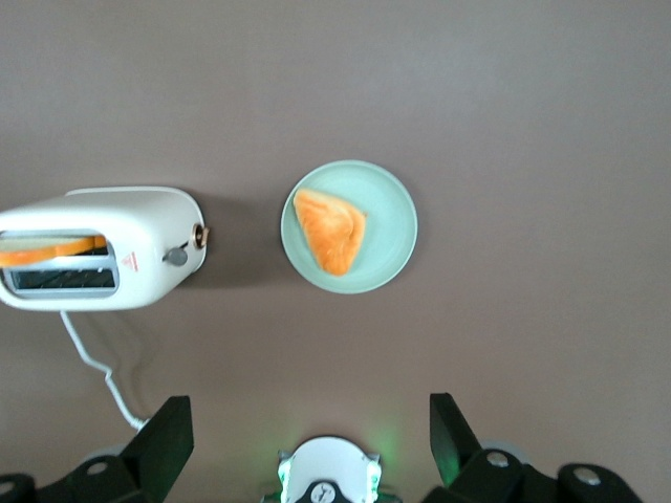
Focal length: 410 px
d(the surface at (564, 408), the surface at (139, 460)): 76.1 cm
the surface at (564, 408) rearward offset from the surface at (332, 131): 11.8 cm
the surface at (544, 149) distance from lens: 56.5 cm
estimated depth of the surface at (221, 223): 61.9 cm
